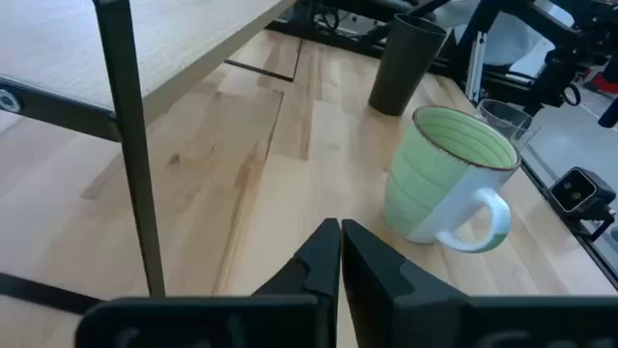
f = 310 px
(1) Which is nearer to bumping into the top border of the picture: the light green mug seen at (454, 178) or the black cup seen at (417, 37)?
Solution: the black cup
(2) If the left side of the image is trimmed away right up to the gripper, is the black cup seen at (417, 37) removed?
Solution: no
(3) With y measured upward from the image's bottom edge, is the y of the black cup seen at (417, 37) greater than the y of the light green mug seen at (454, 178)?
Solution: yes
